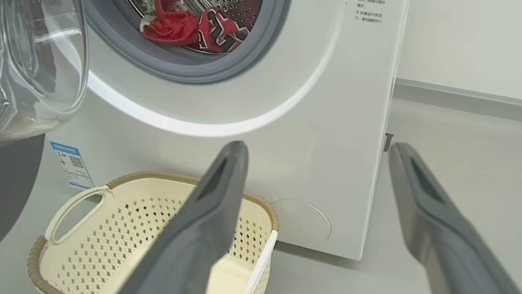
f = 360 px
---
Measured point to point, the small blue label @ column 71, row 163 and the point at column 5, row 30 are 463 millimeters apart.
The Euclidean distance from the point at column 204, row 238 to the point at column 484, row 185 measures 838 millimeters.
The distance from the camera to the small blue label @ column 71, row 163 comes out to 691 millimeters.
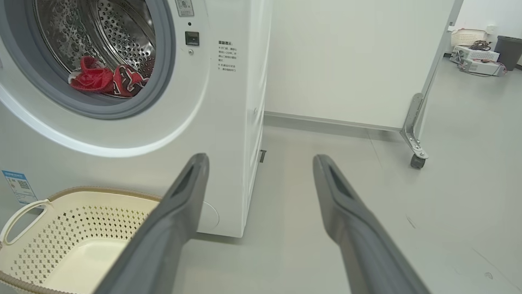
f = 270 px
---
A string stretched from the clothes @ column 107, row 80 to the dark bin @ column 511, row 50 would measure 3183 millimeters.
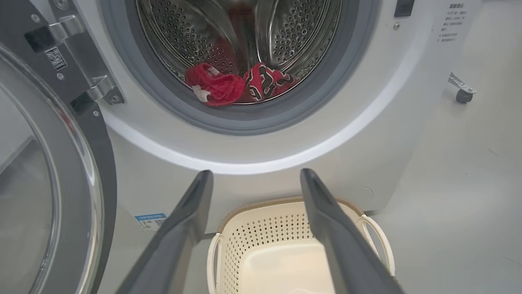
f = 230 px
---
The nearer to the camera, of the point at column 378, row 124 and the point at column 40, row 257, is the point at column 40, row 257.
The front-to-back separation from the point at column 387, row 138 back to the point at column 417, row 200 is 198 millimeters.
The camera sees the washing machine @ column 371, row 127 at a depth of 357 millimeters.
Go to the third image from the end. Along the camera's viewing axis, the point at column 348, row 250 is 569 millimeters out.
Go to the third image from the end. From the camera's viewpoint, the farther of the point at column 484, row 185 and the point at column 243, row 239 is the point at column 484, row 185.
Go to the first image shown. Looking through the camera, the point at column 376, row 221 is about 675 millimeters away.
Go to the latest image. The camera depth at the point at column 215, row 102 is 365 millimeters.
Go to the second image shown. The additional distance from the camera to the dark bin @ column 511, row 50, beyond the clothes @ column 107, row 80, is 1816 millimeters.
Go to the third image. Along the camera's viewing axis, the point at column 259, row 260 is 490 millimeters out.
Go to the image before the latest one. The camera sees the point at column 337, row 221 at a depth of 82 millimeters.
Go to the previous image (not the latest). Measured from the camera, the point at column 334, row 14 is 862 millimeters away.
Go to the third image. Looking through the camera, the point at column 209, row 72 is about 405 millimeters away.
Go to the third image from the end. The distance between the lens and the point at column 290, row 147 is 485 millimeters.
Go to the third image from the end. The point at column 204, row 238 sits 76 millimeters from the camera.
